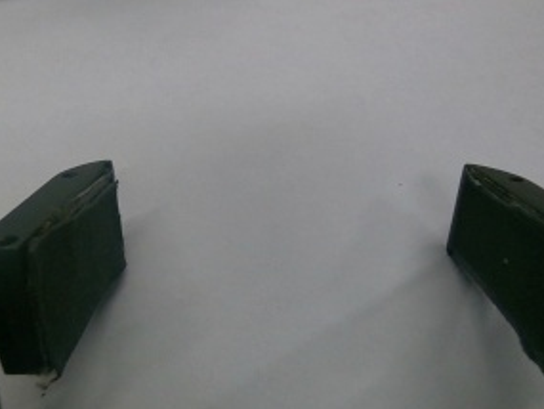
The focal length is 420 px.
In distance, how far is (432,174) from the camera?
120 mm

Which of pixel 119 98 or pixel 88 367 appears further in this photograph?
pixel 119 98

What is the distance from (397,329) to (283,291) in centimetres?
2.7

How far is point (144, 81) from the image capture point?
0.134 m

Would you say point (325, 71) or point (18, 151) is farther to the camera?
point (325, 71)

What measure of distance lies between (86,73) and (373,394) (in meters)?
0.127

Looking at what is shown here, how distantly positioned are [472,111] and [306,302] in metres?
0.086

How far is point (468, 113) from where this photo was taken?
0.438 ft

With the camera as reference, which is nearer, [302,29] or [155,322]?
[155,322]

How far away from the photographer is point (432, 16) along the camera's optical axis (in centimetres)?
16.2

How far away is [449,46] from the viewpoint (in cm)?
15.2

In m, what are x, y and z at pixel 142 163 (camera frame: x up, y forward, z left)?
(0.012, 0.116, 0.037)

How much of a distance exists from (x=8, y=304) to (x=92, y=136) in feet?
0.234

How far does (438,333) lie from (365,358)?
18 mm

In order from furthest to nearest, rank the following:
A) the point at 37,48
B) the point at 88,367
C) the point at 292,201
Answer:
the point at 37,48
the point at 292,201
the point at 88,367

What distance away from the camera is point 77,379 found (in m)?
0.086

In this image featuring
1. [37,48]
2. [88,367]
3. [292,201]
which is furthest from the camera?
[37,48]

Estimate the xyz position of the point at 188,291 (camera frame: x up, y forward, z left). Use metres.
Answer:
(-0.020, 0.097, 0.020)

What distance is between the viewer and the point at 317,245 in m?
0.105

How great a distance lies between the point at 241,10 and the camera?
15.8 centimetres

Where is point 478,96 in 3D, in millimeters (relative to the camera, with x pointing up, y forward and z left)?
(36, 138, -68)

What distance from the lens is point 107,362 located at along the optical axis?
0.088 m
